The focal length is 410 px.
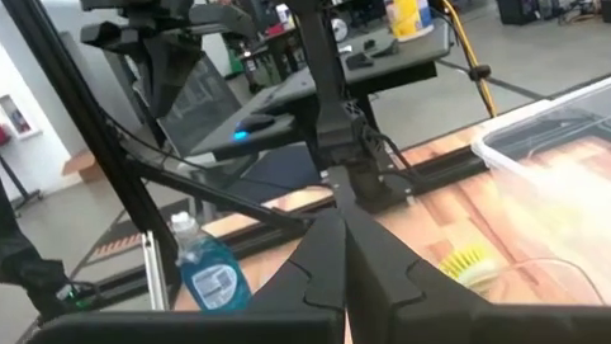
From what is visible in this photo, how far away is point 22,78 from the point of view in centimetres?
475.3

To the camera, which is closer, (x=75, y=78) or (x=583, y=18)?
(x=75, y=78)

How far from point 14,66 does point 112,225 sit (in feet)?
8.64

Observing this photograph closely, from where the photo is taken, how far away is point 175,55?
387 mm

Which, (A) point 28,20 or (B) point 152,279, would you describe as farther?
(B) point 152,279

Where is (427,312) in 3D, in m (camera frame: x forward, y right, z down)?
(0.058, 0.017, 0.020)

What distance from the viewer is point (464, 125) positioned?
2861 millimetres

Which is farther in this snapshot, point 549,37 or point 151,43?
point 549,37

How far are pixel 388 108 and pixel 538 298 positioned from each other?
3.42 meters

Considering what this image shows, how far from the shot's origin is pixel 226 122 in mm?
1373

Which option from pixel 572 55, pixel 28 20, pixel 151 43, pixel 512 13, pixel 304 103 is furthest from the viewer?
pixel 512 13

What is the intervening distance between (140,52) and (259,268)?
396 mm

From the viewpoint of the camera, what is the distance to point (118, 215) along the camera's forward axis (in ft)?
12.52

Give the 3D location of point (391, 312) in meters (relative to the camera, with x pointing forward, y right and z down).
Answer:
(0.066, 0.013, 0.022)

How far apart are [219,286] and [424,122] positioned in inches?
111.33

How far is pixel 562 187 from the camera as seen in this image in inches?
13.18

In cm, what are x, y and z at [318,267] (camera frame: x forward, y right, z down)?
(7.1, 0.2, 1.6)

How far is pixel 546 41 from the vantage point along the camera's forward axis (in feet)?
12.19

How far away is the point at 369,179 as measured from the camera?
2.220 feet

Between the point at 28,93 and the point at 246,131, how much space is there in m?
4.89

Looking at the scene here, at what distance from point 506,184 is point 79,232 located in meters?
4.06

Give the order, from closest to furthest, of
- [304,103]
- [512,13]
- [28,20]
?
[28,20] < [304,103] < [512,13]

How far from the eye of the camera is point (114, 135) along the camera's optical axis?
2.039 ft
